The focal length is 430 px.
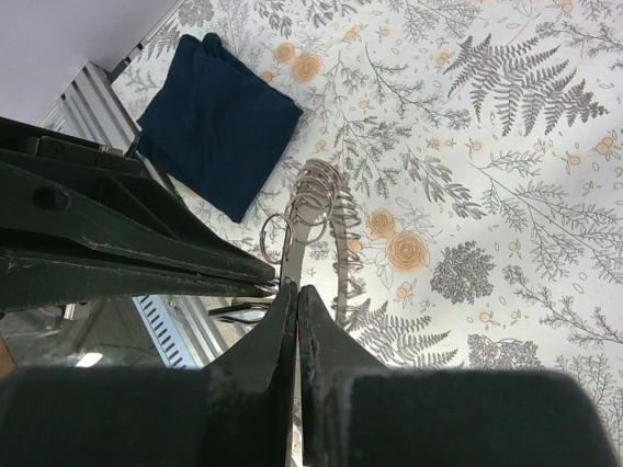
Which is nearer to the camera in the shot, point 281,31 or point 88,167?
point 88,167

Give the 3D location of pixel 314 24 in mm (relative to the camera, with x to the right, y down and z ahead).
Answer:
(3, -262, 538)

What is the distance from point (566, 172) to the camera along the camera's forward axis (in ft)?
1.318

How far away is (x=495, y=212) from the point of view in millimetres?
420

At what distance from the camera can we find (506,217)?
415 mm

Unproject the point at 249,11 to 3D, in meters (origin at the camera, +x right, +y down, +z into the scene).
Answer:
(-0.085, -0.303, 0.583)

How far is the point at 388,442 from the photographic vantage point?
31mm

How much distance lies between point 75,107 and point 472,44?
0.603m

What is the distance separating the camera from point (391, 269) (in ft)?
1.473

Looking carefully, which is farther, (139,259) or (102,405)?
(139,259)

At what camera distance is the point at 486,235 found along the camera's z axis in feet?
1.375

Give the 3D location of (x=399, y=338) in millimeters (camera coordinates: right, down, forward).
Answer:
(89, 106, 433)

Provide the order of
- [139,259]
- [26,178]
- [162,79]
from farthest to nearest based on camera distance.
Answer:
[162,79] → [139,259] → [26,178]

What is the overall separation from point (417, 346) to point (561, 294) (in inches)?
5.44

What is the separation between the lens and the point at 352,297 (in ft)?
1.506

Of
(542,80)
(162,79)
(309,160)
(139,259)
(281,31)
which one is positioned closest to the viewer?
(139,259)

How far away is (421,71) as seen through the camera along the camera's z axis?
47.3cm

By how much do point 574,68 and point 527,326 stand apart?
0.822 feet

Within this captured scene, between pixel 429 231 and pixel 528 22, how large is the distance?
0.773 feet

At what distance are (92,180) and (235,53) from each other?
47.0 cm

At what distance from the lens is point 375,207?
46.7cm

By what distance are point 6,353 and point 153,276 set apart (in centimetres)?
68.4

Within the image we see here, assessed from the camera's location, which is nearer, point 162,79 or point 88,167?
point 88,167
